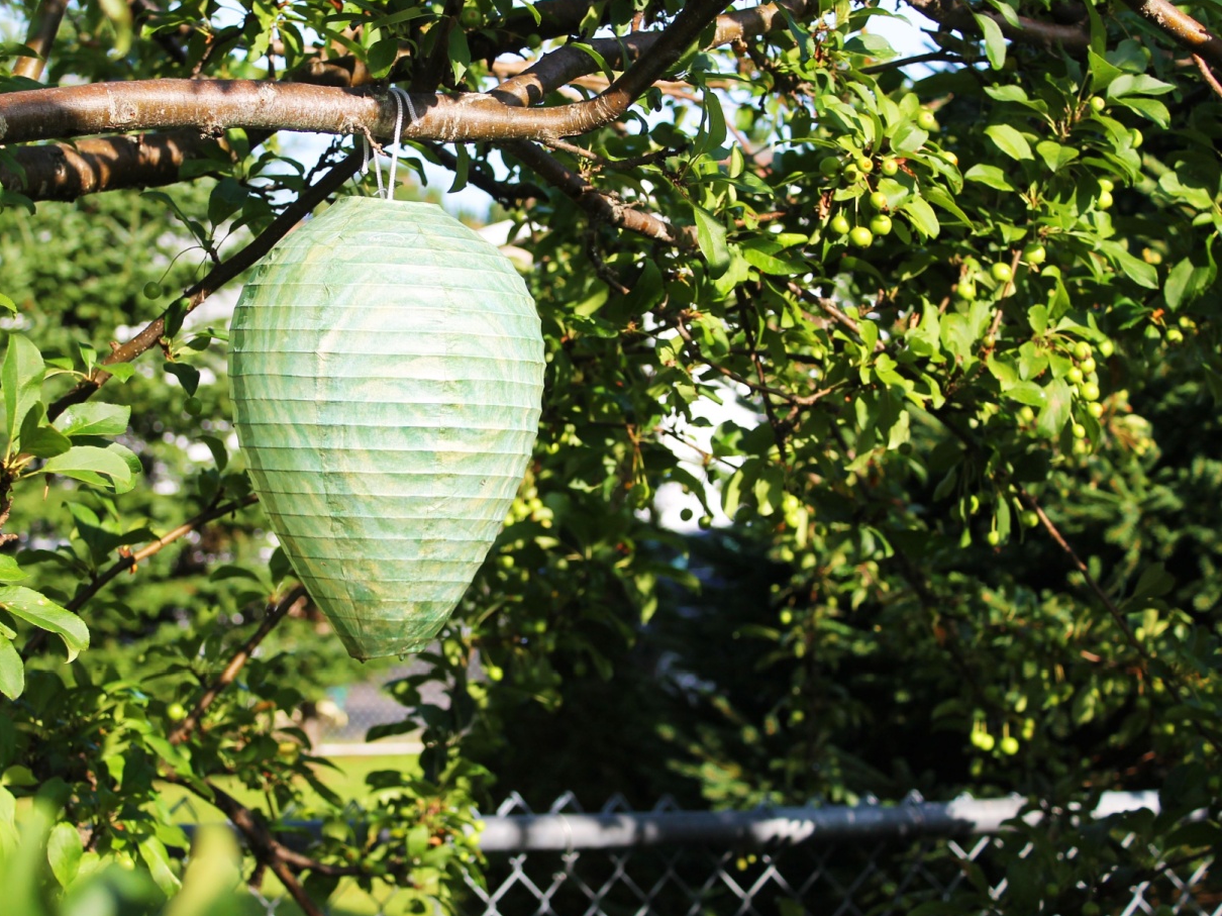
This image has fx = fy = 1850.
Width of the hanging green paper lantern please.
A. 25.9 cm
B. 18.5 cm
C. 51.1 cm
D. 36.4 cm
B
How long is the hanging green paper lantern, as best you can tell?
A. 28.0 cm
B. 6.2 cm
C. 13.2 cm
A
